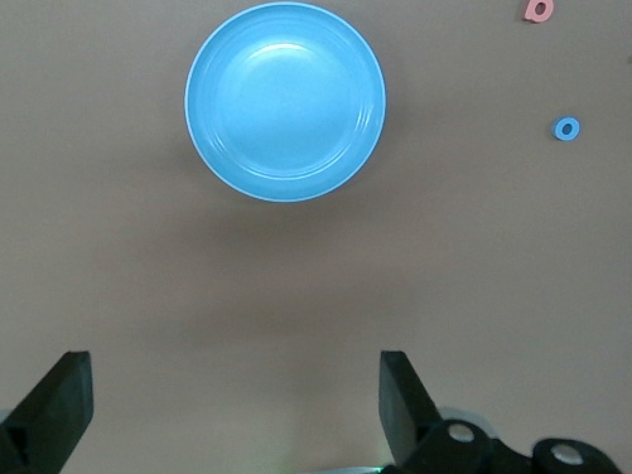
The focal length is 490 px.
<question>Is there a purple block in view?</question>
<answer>Nope.</answer>
